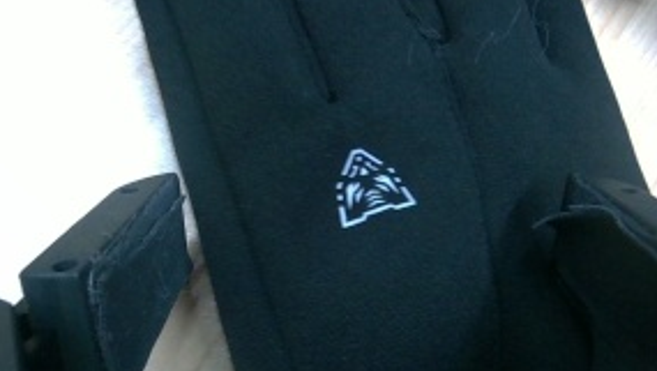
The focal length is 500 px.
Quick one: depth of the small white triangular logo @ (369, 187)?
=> 3.8 inches
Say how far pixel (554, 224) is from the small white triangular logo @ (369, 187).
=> 1.5 inches
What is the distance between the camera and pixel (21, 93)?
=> 4.5 inches
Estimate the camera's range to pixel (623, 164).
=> 4.5 inches
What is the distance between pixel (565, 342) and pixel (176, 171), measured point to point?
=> 3.2 inches
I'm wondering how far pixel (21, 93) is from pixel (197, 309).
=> 2.6 inches
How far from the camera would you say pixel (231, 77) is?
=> 4.0 inches
